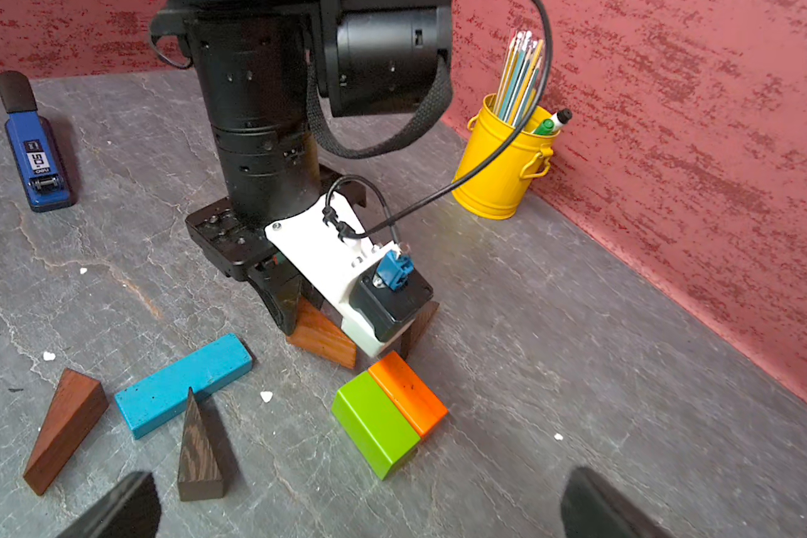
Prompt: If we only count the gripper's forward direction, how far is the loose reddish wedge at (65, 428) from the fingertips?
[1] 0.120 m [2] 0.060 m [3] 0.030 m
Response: [1] 0.120 m

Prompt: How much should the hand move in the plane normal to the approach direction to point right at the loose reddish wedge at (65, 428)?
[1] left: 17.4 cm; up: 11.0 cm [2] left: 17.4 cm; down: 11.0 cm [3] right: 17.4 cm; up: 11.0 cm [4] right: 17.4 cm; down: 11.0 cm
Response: [2] left: 17.4 cm; down: 11.0 cm

